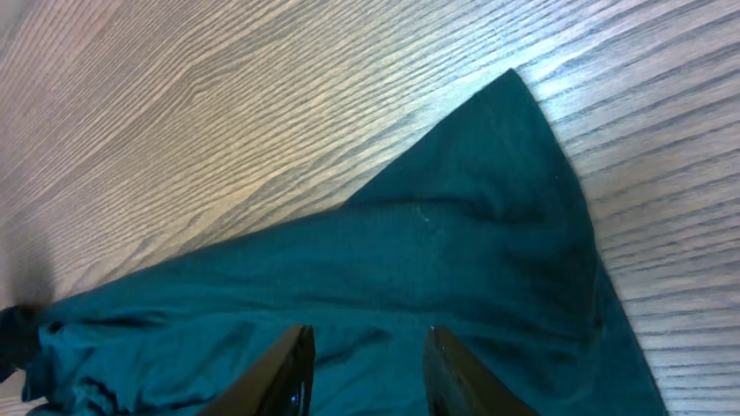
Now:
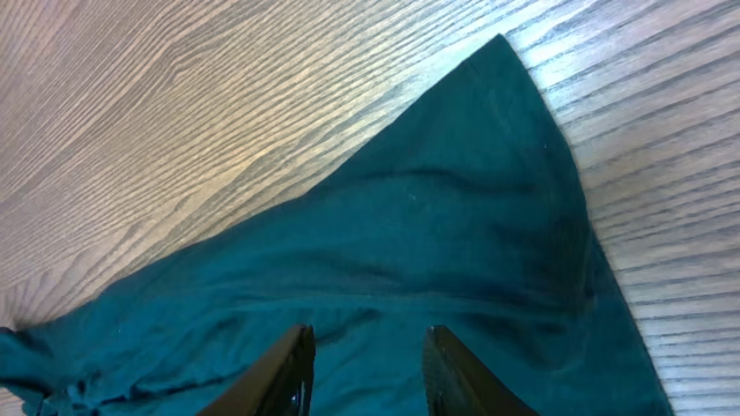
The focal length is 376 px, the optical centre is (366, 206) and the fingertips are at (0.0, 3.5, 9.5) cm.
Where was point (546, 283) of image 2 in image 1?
[555, 311]
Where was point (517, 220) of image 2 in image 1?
[526, 247]
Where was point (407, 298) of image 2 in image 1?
[416, 316]
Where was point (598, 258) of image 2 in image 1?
[606, 288]
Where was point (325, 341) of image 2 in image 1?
[332, 361]
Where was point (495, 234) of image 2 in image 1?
[507, 261]
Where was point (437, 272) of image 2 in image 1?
[448, 293]
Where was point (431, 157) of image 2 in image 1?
[444, 184]
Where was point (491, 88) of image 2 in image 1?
[503, 119]
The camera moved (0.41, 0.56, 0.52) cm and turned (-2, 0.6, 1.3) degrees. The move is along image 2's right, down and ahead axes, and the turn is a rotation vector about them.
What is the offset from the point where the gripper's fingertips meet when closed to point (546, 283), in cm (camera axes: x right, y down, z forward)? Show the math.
Match in image 1: (555, 311)
Lens distortion: small
Corrected for the turn = (555, 311) rotated by (2, -0.6, -1.3) degrees = (551, 292)
Disparity in y = 292 - 283 = 9 px, too small to triangulate
Depth ≈ 18.6 cm
Right of the camera = (x - centre x) * depth / focal length = (546 - 366) * 18.6 / 376 = 8.9 cm
Down from the camera = (y - centre y) * depth / focal length = (283 - 206) * 18.6 / 376 = 3.8 cm
Offset = (right, down, depth) - fingertips = (8.9, 3.8, 18.6) - (0.0, 3.5, 9.5) = (8.9, 0.3, 9.1) cm
Between the fingers? no
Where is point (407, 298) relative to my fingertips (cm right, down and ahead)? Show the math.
Match in image 1: (416, 316)
Lens distortion: small
Corrected for the turn = (416, 316) rotated by (2, -0.6, -1.3) degrees = (414, 301)
Disparity in x = 414 - 407 = 7 px, too small to triangulate
Depth ≈ 21.5 cm
Right of the camera = (x - centre x) * depth / focal length = (407 - 366) * 21.5 / 376 = 2.3 cm
Down from the camera = (y - centre y) * depth / focal length = (298 - 206) * 21.5 / 376 = 5.3 cm
Offset = (right, down, depth) - fingertips = (2.3, 5.3, 21.5) - (0.0, 3.5, 9.5) = (2.3, 1.8, 12.0) cm
Between the fingers? no
